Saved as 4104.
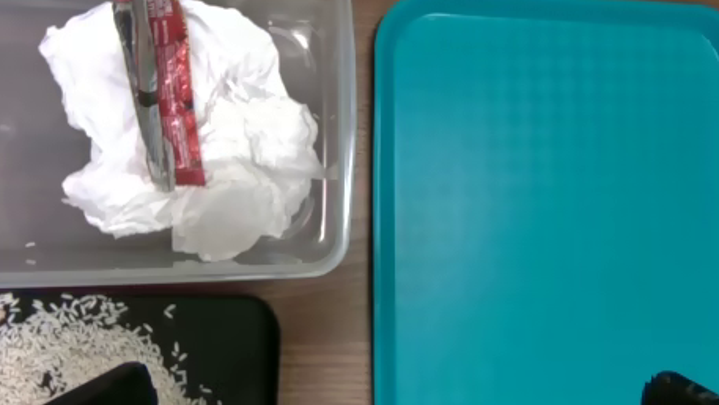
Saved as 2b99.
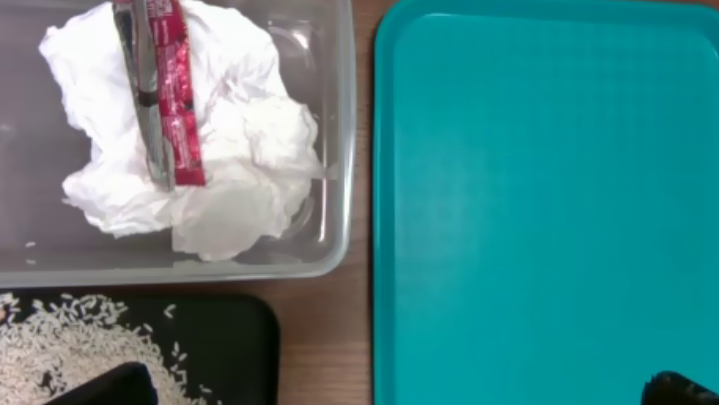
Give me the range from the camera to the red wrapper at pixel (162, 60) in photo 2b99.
0.283 m
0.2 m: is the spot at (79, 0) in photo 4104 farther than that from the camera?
yes
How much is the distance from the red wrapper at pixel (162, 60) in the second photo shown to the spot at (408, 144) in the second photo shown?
0.172 m
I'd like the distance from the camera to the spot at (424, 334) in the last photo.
0.368 m
